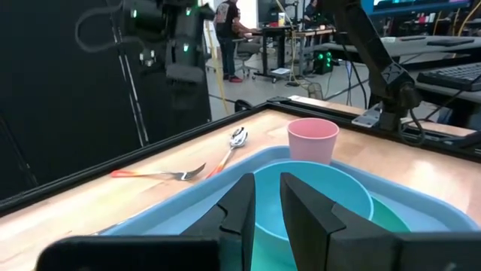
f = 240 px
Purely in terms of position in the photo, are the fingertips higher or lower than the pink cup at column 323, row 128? Lower
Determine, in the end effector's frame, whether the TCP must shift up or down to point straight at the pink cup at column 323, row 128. Down
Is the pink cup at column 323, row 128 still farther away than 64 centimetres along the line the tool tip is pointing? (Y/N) N
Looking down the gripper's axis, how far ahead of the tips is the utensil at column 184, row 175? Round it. Approximately 34 centimetres
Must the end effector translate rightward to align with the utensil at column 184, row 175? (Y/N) N
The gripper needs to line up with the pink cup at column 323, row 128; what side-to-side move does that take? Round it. Right: 13 centimetres
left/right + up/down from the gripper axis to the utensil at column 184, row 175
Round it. Left: 13 centimetres and down: 18 centimetres
